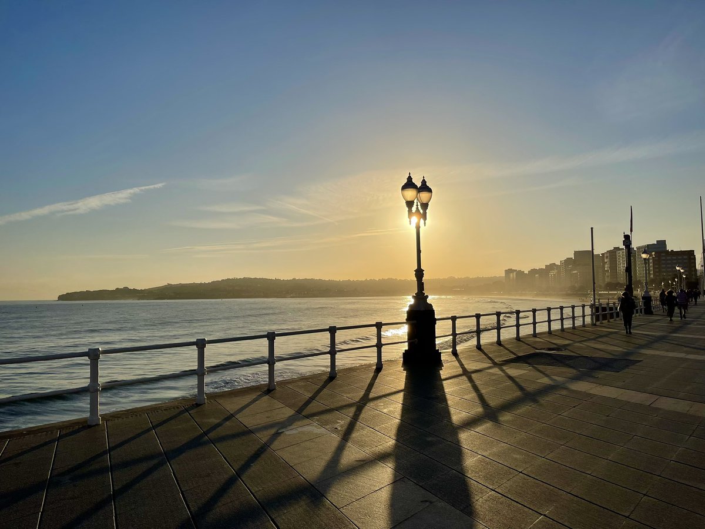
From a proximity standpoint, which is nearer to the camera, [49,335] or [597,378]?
[597,378]

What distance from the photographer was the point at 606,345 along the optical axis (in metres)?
14.2

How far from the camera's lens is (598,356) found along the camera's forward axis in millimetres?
11844

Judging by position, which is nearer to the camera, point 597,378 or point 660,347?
point 597,378

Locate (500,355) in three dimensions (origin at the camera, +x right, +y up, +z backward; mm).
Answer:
(4666, -2855, -12219)

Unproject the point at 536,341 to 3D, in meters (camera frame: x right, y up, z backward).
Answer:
(7.38, -3.07, -15.57)

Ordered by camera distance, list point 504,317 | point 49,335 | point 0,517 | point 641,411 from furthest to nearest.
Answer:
point 504,317 → point 49,335 → point 641,411 → point 0,517

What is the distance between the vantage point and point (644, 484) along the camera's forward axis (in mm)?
4023

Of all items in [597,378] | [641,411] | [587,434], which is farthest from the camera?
[597,378]

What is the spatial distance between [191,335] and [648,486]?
5452 centimetres

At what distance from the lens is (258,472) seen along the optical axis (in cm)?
434

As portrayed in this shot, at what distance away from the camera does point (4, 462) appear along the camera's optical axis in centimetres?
463

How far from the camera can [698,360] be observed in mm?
11219

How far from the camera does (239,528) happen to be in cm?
327

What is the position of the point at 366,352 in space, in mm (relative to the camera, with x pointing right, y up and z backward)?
(1084, -6942, -30500)

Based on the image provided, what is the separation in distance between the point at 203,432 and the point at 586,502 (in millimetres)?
4749

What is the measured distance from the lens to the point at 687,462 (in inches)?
179

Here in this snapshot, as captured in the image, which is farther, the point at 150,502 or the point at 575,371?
the point at 575,371

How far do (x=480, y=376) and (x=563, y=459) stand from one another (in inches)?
184

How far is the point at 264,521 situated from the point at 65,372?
94.3 ft

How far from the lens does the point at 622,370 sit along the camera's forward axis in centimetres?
984

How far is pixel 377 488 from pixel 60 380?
25.9 meters

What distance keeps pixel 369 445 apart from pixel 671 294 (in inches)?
1120
